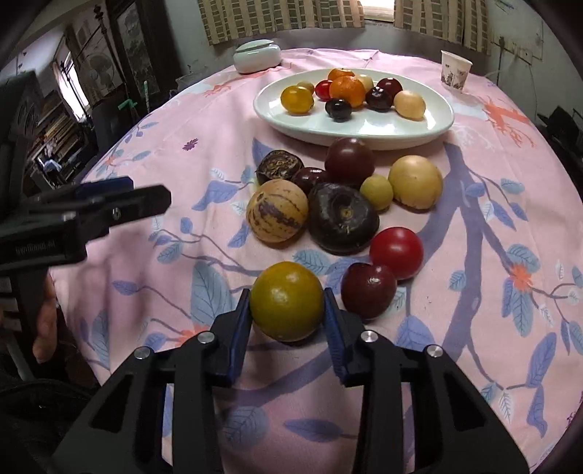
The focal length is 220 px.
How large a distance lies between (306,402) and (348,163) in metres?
0.155

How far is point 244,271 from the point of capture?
0.471 feet

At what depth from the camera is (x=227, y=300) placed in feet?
0.434

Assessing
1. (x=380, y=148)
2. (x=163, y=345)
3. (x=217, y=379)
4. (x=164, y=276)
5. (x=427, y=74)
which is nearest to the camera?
(x=217, y=379)

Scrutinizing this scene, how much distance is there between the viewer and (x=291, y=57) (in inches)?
20.57

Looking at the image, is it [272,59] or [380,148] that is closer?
[380,148]

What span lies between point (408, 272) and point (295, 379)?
0.274 ft

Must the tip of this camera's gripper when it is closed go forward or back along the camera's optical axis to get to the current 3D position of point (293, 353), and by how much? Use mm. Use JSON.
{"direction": "back", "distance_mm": 21}

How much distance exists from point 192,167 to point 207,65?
1.520 metres

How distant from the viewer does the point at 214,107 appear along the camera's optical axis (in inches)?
13.48

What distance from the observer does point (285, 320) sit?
95 mm

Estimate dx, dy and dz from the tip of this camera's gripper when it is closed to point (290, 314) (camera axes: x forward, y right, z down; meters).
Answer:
(-0.034, 0.000, -0.003)

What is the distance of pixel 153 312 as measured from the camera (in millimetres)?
118

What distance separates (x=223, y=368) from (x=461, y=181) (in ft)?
0.750

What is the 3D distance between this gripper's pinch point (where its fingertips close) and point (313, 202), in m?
0.060

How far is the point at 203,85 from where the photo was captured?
1.555 ft

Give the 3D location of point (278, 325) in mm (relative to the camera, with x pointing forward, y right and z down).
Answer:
(96, -5, 39)

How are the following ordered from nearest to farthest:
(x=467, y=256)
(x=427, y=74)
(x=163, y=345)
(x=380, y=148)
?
(x=163, y=345) < (x=467, y=256) < (x=380, y=148) < (x=427, y=74)

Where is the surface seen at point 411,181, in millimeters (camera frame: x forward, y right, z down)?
(139, 88, -41)

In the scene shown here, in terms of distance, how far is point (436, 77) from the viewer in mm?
337

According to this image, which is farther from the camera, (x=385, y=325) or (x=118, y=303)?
(x=118, y=303)

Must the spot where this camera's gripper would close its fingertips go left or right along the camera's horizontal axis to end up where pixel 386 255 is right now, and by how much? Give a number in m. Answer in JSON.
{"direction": "right", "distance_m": 0.052}

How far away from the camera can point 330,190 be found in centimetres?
13.8

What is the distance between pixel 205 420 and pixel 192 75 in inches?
51.46

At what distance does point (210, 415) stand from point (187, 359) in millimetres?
22

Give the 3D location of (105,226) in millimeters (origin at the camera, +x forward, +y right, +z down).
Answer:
(84, -91, -6)

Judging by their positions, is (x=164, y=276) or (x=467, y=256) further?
(x=164, y=276)
